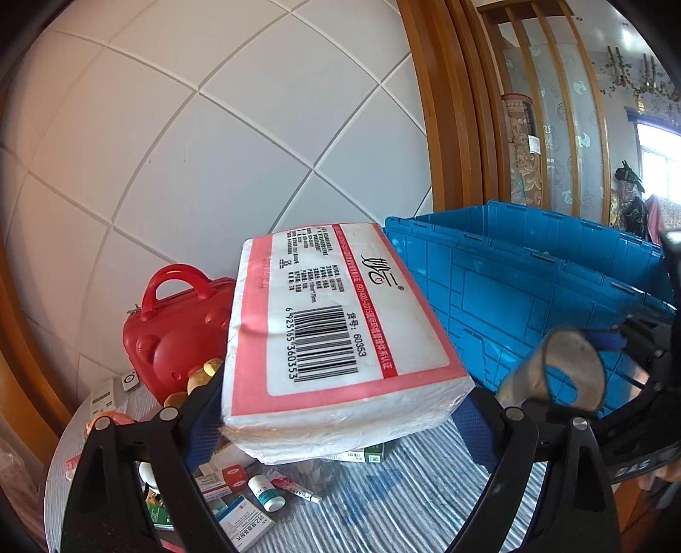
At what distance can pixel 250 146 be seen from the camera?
0.600 meters

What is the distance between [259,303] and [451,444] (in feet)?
1.362

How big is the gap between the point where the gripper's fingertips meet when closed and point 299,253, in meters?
0.056

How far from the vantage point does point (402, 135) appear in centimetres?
79.8

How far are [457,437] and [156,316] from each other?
0.586m

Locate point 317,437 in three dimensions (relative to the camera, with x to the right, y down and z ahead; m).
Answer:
(-0.007, 0.050, 0.078)

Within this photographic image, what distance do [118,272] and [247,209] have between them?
40.9cm

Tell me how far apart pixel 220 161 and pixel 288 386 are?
68.2 cm

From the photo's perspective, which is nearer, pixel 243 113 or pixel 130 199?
pixel 130 199

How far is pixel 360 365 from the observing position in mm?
83

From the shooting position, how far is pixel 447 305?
420mm

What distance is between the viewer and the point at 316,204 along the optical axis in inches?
29.36

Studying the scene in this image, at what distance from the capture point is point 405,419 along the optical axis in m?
0.081

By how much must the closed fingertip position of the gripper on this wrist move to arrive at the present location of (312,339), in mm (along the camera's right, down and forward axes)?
(-9, -16, -38)

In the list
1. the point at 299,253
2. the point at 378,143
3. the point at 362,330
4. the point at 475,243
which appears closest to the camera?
the point at 362,330

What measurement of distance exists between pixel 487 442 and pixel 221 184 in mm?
719

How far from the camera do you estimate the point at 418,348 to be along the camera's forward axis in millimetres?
87

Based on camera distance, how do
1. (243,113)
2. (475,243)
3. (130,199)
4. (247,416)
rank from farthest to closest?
(243,113), (130,199), (475,243), (247,416)

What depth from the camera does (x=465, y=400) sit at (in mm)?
82

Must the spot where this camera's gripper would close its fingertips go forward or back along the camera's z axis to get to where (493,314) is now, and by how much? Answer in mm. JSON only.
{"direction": "forward", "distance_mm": 197}

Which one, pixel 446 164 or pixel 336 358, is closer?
pixel 336 358

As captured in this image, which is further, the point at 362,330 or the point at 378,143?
the point at 378,143

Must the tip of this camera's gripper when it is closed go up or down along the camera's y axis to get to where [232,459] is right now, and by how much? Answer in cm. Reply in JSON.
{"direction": "down", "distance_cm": 24.1}

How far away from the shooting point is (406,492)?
11.41 inches

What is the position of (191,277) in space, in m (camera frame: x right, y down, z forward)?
(-0.281, -0.020, 0.444)

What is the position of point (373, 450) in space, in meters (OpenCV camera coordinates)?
(0.053, 0.247, 0.340)

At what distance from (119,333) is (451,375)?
2.749ft
